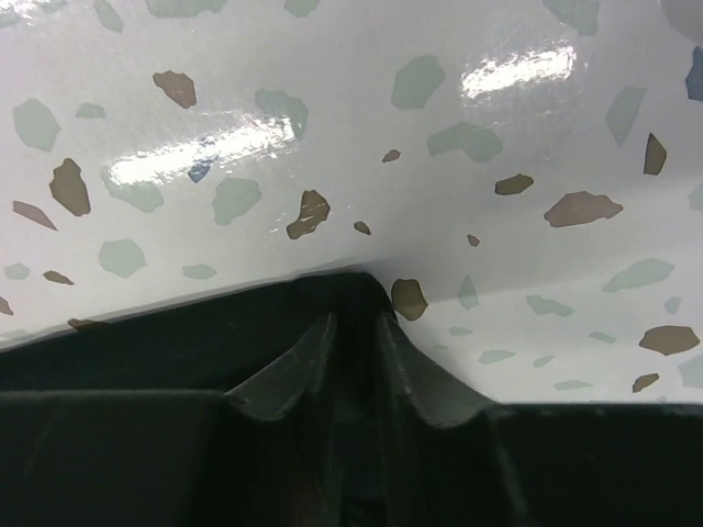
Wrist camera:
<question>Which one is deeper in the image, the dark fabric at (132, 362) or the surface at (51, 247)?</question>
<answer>the dark fabric at (132, 362)</answer>
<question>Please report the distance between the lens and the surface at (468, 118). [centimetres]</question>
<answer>11.0 centimetres</answer>
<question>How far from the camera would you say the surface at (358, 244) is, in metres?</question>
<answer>0.138 metres</answer>
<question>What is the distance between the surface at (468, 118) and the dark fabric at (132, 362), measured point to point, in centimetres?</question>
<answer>16.0 centimetres</answer>
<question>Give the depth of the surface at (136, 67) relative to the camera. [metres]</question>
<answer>0.107 metres</answer>
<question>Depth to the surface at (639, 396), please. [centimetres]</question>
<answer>18.1 centimetres</answer>
